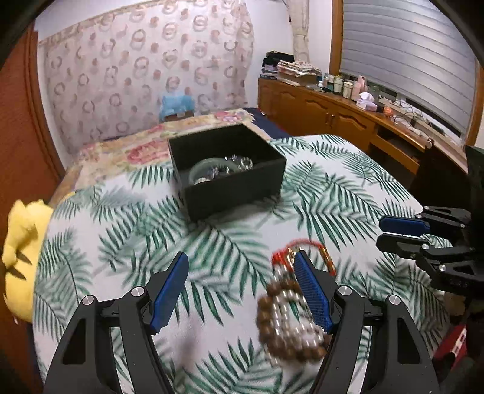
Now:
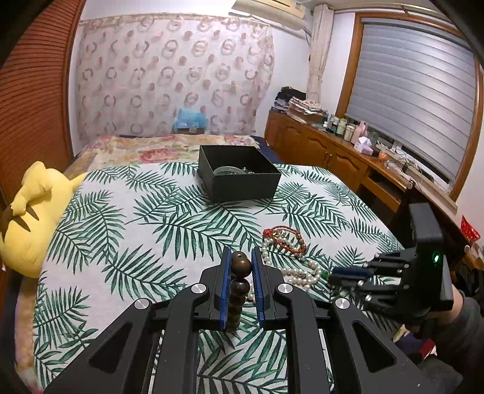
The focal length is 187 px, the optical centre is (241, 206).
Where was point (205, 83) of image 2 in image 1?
[184, 63]
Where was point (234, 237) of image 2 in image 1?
[231, 275]
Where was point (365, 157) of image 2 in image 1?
[370, 113]
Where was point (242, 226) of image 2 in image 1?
[240, 253]
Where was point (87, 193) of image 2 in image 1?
[54, 236]
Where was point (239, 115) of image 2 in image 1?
[227, 89]
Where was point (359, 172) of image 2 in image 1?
[367, 130]
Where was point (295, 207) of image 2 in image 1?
[312, 201]
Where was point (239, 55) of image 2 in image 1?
[213, 28]
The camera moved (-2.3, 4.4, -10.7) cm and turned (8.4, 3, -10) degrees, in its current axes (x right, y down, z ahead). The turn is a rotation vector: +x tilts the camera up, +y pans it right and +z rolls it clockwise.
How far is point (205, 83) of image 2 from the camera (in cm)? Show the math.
Match in image 1: (184, 63)
Lens distortion: too large to triangulate
Depth ≈ 173.5 cm
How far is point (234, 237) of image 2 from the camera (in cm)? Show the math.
Match in image 1: (231, 275)
Lens distortion: small
Without the rotation = (231, 275) rotated by (-8.4, -3, 10) degrees = (205, 305)
Shift in y = 305 − 237 = 68 px
Pixels from centre = 305 − 206 = 99 px
Depth = (focal length × move down − pixels from centre × move ahead) ÷ shift = (187 × 4.4 − 99 × (-10.7)) ÷ 68 = (822.8 − (-1059.3)) ÷ 68 = 1882.1 ÷ 68 = 27.7 cm
